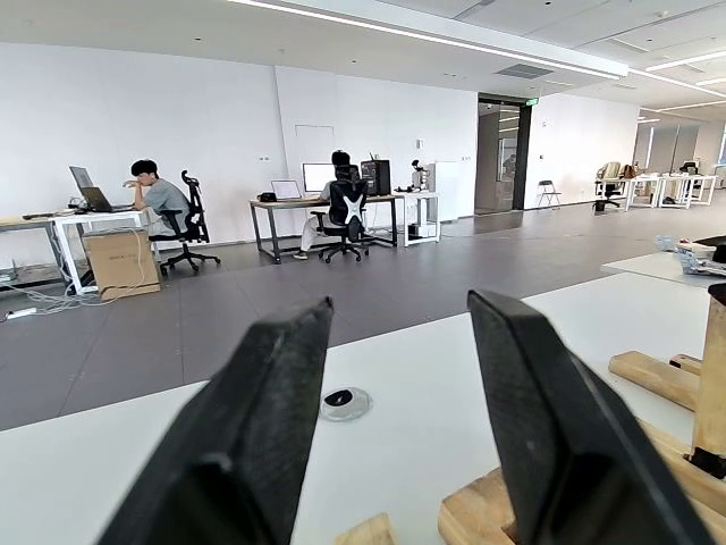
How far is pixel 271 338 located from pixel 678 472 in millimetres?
340

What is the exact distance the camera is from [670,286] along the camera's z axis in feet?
2.712

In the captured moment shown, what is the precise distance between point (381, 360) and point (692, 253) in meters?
0.881

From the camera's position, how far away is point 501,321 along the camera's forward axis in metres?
0.072

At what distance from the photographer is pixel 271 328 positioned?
6.9cm

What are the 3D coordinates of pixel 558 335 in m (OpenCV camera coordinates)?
(0.035, 0.009, 0.067)

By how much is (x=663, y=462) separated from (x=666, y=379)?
0.424m

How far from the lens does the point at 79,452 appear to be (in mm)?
335

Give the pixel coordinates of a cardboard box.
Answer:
(124, 261)

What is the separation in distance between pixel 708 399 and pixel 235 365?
1.081ft

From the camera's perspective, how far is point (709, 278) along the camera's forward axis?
815 mm

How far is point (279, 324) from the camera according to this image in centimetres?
7.1

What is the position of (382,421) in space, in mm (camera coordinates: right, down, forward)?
(3, 143, 371)

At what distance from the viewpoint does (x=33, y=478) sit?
30.3cm

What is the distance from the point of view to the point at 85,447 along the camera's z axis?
13.39 inches

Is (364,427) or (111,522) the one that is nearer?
(111,522)
